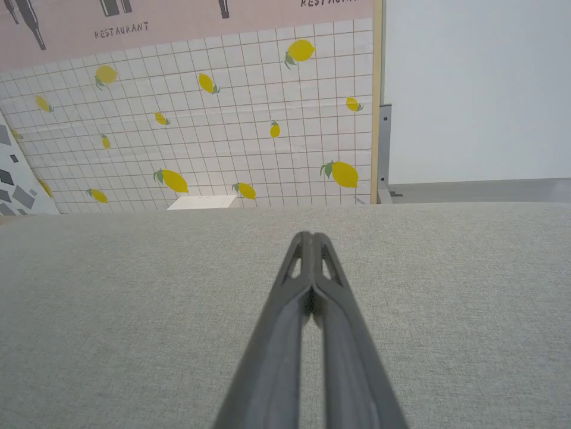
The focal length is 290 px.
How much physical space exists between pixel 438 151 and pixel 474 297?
90.4cm

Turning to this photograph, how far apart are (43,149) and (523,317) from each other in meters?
1.421

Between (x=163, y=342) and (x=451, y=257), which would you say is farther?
(x=451, y=257)

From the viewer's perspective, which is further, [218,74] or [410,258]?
[218,74]

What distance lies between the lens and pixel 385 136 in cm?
99.8

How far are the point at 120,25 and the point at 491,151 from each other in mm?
1231

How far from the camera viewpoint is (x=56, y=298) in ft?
1.061

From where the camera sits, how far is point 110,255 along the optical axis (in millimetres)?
387

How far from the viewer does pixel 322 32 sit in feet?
2.441

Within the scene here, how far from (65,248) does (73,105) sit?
78.7 centimetres

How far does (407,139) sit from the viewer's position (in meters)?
1.017

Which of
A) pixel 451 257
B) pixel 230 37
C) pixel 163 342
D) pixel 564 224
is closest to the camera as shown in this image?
pixel 163 342

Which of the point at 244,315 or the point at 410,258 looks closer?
the point at 244,315

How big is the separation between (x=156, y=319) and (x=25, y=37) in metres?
1.098

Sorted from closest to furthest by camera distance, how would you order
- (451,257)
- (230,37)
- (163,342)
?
(163,342)
(451,257)
(230,37)

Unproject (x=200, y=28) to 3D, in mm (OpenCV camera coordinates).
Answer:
(-228, -499, 791)

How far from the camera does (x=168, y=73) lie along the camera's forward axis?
2.840 feet

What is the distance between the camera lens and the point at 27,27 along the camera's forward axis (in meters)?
0.864

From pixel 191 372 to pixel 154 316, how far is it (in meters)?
0.078

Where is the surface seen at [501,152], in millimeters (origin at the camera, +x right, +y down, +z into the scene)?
(758, -216, 978)

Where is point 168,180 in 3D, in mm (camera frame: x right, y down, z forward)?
(-412, -122, 1065)

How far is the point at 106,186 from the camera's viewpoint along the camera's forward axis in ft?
3.707

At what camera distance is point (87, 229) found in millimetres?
475
